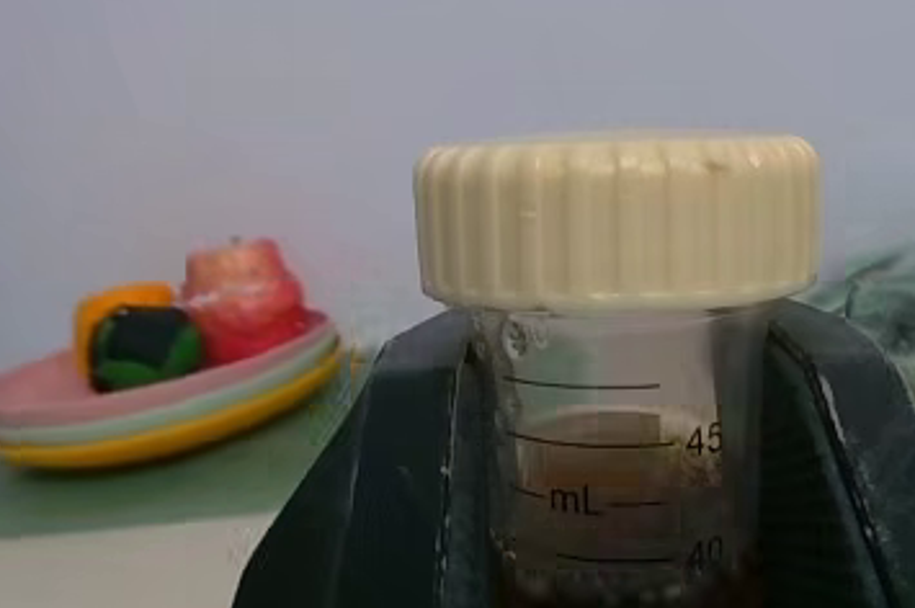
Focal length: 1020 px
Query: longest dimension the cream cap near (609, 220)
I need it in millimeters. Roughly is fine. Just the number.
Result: 33
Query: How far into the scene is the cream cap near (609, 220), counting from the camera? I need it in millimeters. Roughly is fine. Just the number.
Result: 76
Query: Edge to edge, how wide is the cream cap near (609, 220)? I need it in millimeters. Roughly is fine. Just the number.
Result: 13
